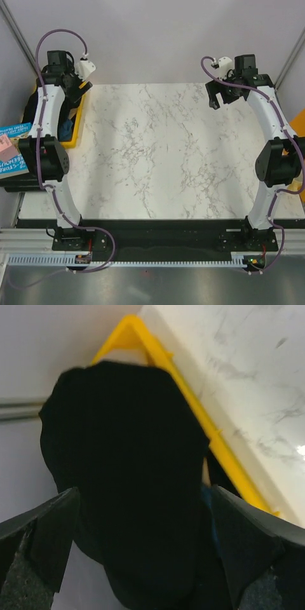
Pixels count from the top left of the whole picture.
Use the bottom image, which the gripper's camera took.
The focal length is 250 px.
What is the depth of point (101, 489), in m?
0.263
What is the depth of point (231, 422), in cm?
32.7
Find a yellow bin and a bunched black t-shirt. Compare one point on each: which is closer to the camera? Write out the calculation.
Yellow bin: pixel (194, 400), depth ~ 29.5 cm
Bunched black t-shirt: pixel (124, 445), depth ~ 26.0 cm
Compare the depths: 26.0 < 29.5
Closer: bunched black t-shirt
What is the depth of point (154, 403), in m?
0.264
